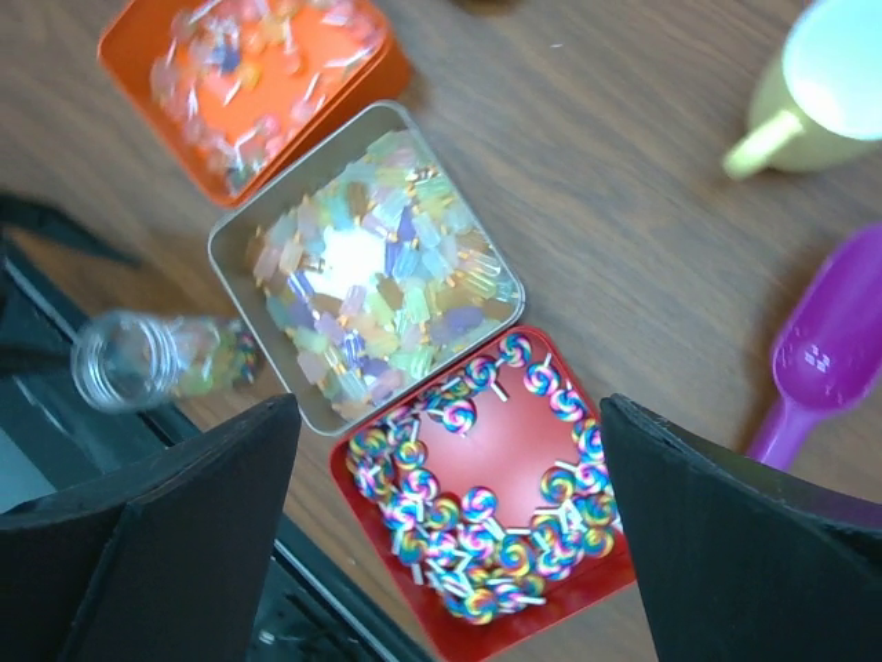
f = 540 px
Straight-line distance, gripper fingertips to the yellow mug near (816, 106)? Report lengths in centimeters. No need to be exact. Roughly 27 cm.
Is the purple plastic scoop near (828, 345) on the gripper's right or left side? I'm going with right.
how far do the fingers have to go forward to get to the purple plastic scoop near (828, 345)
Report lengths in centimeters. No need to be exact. Roughly 14 cm.
